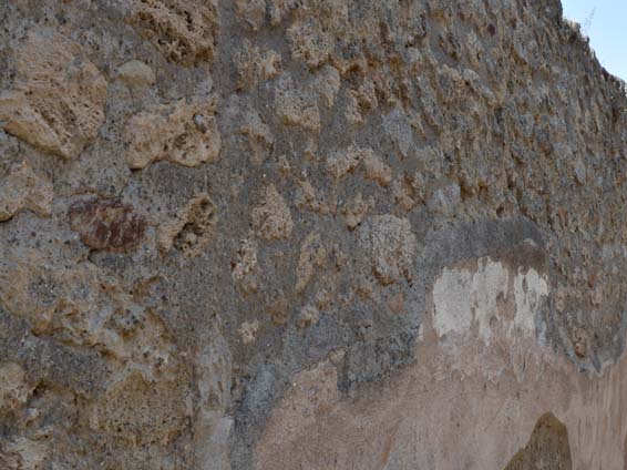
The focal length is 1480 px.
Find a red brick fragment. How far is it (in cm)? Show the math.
Position in the image: (106, 223)
Endpoints: (68, 213), (143, 234)
Apparent size = sqrt((143 - 68)^2 + (234 - 213)^2) = 78 px
Actual size: about 12.5 cm
Distance from the camera = focal length * actual size / apparent size = 1480 * 12.5 / 78 = 237.2 cm
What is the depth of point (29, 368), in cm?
227.7
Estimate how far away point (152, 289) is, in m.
2.44
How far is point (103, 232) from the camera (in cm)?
237.3
